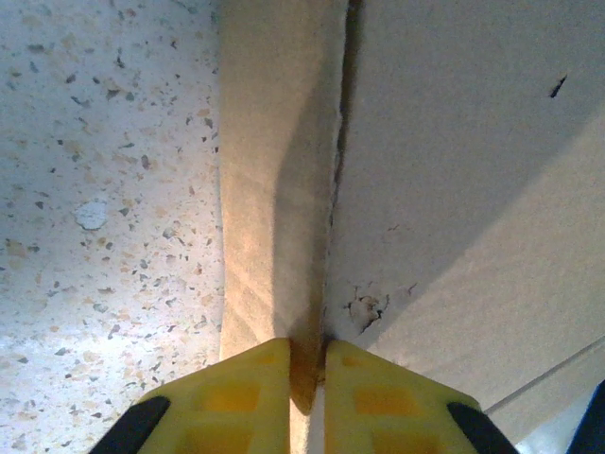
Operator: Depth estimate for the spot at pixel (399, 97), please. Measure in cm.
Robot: Around 8.0 cm.
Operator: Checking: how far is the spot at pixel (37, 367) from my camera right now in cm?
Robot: Around 10.2 cm.
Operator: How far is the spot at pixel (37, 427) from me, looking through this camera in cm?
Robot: Around 10.6 cm.
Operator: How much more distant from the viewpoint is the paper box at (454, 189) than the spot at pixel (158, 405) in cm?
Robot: Around 4.1 cm.
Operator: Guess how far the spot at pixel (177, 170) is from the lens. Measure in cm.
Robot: Around 10.7 cm.
